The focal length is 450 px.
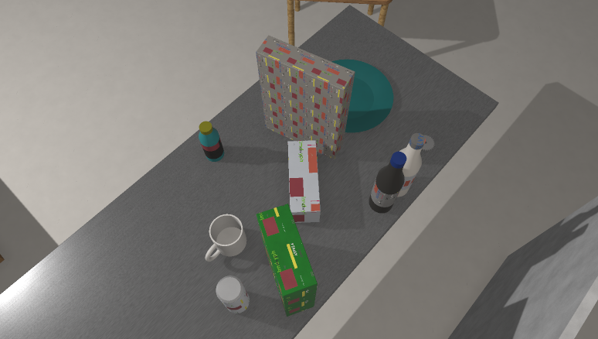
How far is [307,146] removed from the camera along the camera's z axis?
109.3 centimetres

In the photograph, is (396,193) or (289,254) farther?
(396,193)

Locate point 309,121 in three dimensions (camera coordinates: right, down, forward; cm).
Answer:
(2.5, -11.4, 106.0)

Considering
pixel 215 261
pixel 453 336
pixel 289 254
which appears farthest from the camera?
pixel 453 336

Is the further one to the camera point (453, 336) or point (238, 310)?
point (453, 336)

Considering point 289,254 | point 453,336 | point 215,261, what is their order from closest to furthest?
point 289,254 → point 215,261 → point 453,336

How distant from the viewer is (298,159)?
1077mm

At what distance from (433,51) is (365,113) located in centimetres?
120.2

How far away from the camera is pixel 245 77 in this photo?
2.155 metres

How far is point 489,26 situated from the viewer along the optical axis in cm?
229.7

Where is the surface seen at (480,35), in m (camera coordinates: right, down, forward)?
(0.922, -0.682, 2.272)

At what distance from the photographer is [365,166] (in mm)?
1149

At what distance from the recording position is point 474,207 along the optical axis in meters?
1.856

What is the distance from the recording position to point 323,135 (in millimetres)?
1084

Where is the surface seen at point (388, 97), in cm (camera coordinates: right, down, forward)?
(24.5, -19.8, 122.9)

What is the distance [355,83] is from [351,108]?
8.7 cm

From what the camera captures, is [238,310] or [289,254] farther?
[238,310]

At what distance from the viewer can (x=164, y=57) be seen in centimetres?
221.1

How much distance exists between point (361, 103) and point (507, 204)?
995mm

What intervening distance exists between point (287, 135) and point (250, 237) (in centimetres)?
28.4

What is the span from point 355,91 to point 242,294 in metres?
0.641

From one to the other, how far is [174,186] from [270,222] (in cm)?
38.9

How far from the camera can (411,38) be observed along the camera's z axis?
226.3 cm
